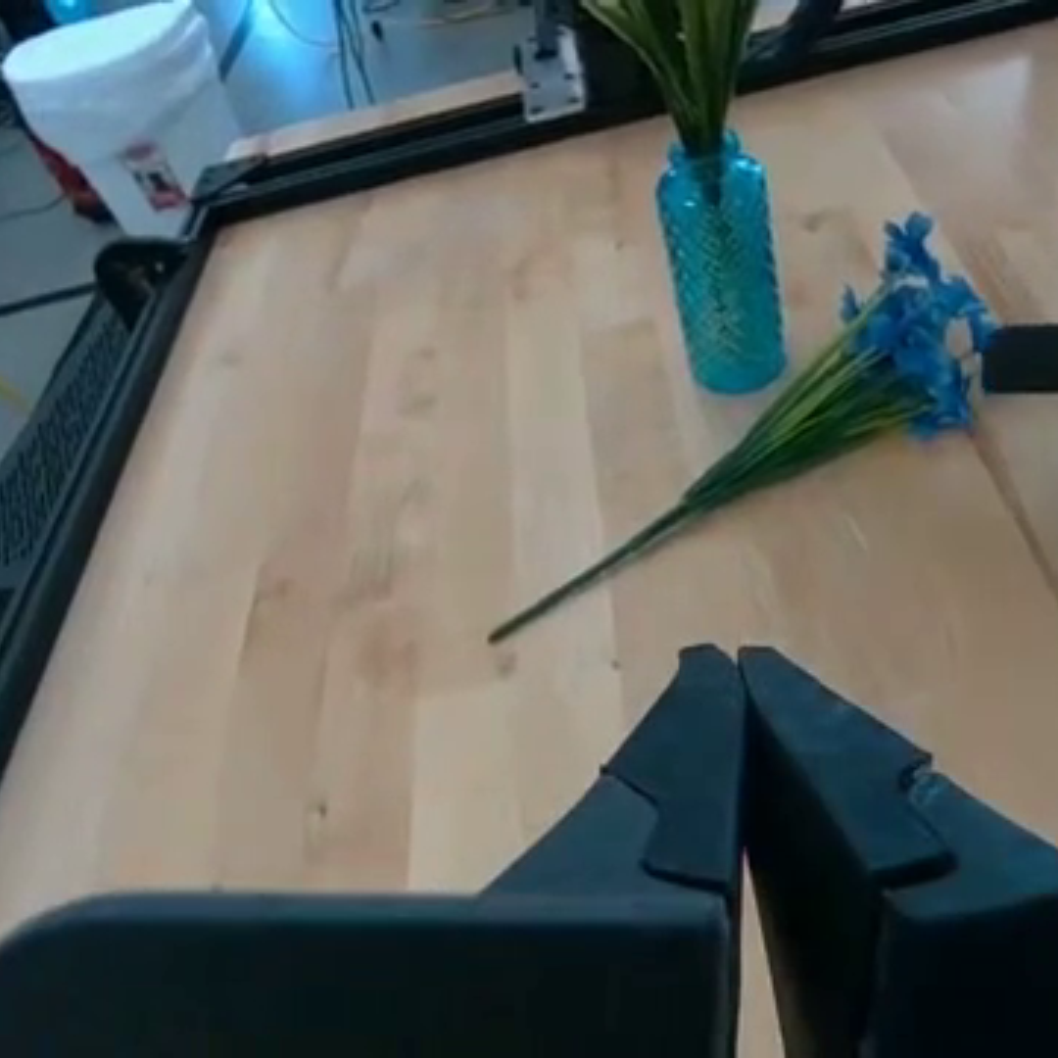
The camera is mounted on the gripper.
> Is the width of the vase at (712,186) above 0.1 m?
no
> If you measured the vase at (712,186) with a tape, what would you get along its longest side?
Approximately 0.13 m.
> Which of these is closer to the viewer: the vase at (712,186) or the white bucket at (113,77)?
Pretty sure it's the vase.
